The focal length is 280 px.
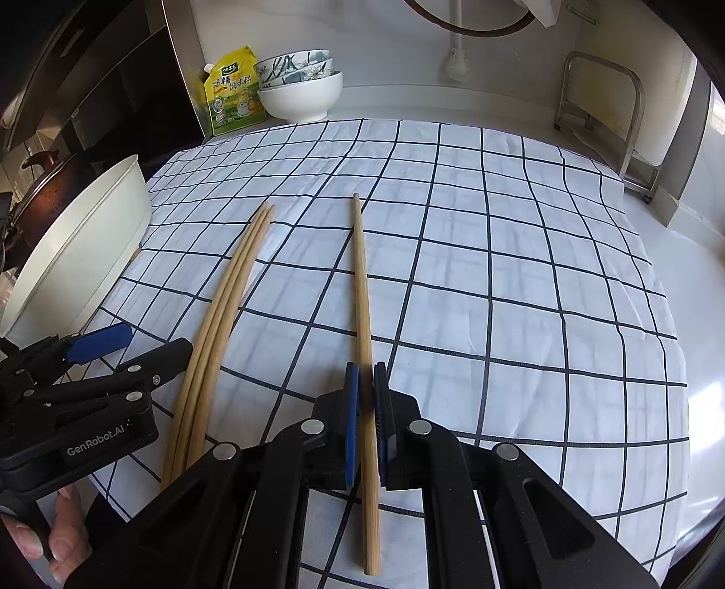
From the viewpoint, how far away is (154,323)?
162 millimetres

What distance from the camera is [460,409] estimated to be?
115mm

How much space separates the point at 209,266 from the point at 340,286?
0.11m

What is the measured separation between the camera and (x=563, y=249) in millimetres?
163

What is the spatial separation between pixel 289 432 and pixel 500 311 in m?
0.12

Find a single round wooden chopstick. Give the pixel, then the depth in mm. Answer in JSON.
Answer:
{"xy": [361, 290], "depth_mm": 156}

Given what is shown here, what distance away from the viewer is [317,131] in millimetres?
296

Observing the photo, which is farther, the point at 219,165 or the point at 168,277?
the point at 219,165

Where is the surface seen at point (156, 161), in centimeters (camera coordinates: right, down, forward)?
(-48.5, -34.6, 44.2)

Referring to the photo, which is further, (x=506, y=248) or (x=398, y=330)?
(x=506, y=248)

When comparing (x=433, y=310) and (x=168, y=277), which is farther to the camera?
(x=168, y=277)

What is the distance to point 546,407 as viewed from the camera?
0.354ft

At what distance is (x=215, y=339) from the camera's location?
145 mm

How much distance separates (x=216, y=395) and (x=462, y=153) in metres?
0.30

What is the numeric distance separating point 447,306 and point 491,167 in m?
0.18

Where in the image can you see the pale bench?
(707, 290)

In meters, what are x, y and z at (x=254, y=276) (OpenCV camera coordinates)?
(-0.073, -0.022, 0.175)

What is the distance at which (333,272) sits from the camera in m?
0.17

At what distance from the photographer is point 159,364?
111 mm
